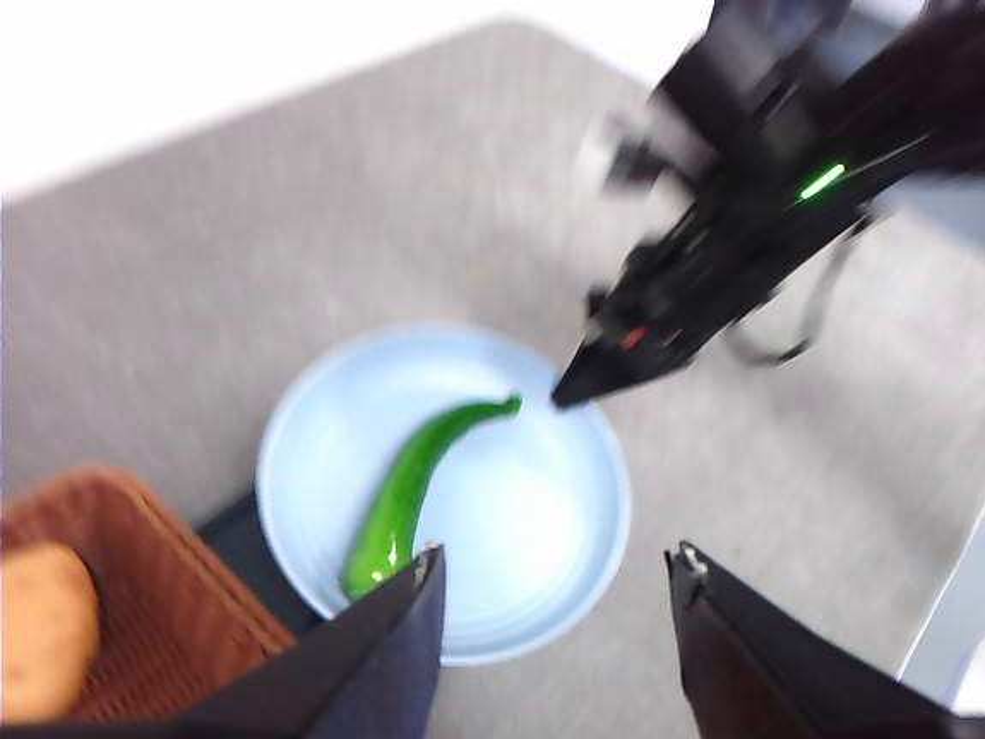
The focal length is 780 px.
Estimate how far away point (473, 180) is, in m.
0.79
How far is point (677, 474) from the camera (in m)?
0.59
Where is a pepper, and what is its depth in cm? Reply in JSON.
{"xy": [413, 491], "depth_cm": 48.4}
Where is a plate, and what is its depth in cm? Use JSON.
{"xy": [531, 532], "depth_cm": 52.3}
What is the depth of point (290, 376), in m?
0.59
